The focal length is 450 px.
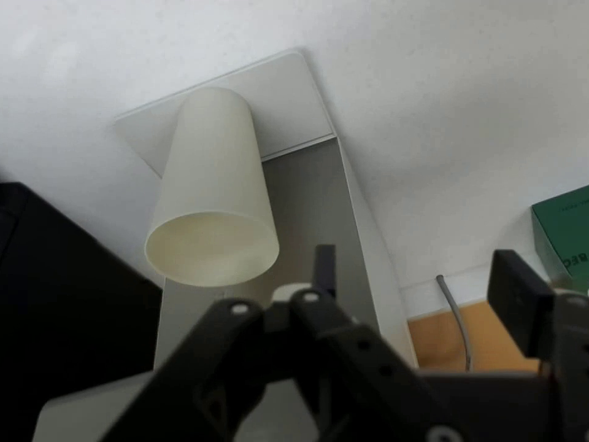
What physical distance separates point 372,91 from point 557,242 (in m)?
0.307

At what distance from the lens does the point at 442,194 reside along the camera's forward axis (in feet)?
1.778

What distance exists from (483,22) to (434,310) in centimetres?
47.9

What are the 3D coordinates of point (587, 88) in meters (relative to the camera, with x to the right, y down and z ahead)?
(0.298, -0.135, 0.435)

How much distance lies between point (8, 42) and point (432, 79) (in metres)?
0.355

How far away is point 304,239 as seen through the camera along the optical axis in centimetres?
37.6

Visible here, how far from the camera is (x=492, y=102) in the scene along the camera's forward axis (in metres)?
0.442

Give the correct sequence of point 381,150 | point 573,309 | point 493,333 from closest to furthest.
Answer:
point 573,309, point 381,150, point 493,333

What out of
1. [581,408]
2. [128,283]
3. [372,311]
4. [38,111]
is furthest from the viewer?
[128,283]

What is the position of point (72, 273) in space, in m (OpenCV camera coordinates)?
(-0.238, 0.057, 0.509)

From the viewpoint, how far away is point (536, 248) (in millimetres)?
626

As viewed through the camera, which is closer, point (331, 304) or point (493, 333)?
point (331, 304)

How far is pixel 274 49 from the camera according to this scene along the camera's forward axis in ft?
1.269

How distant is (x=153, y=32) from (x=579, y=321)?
36.6 centimetres

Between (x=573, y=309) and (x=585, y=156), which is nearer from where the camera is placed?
(x=573, y=309)

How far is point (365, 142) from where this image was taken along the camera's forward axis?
0.471 meters

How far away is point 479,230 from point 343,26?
361 millimetres

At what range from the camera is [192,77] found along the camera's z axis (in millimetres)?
403

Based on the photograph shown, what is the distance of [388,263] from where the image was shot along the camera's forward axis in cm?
57.5

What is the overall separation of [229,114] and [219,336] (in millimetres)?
290

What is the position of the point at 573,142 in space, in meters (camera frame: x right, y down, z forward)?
(0.319, -0.090, 0.489)

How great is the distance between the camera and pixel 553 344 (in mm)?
97

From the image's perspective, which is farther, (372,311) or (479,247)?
(479,247)
